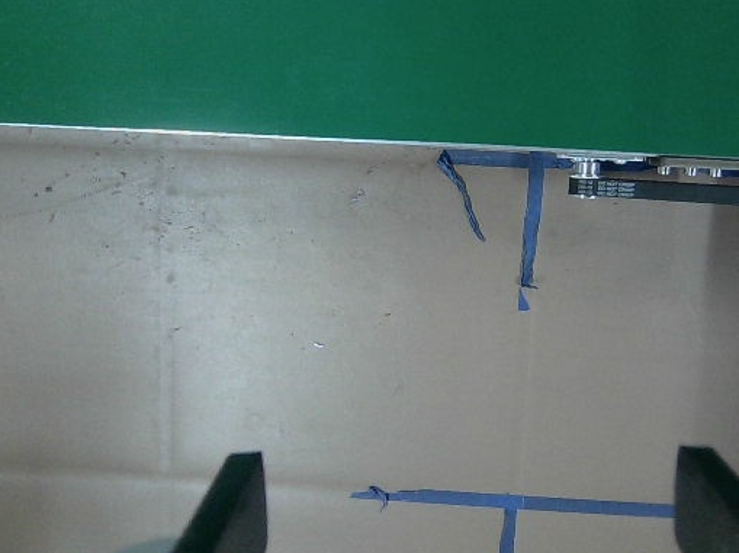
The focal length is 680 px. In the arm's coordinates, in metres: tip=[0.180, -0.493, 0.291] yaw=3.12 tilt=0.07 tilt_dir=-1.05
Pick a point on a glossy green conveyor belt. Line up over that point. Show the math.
Glossy green conveyor belt: pixel (619, 12)
Where the gripper would land: (451, 283)
Error right in the picture ≈ 0.093 m
Error up in the picture ≈ 0.158 m
Picture right, in the arm's axes = (cos(yaw), sin(yaw)) = (cos(3.12), sin(3.12)) = (-1.000, 0.022)
Picture up, in the arm's axes = (-sin(yaw), cos(yaw)) = (-0.022, -1.000)
Move = error right × picture right + error up × picture up = 0.093 × (-1.000, 0.022) + 0.158 × (-0.022, -1.000) = (-0.096, -0.156) m
Goal = tip + move = (0.180, -0.493) + (-0.096, -0.156) = (0.084, -0.649) m
Length of the move = √((-0.096)² + (-0.156)²) = 0.183 m
Lined up before moving (within 0.02 m)? 0.183 ≥ 0.02, so no
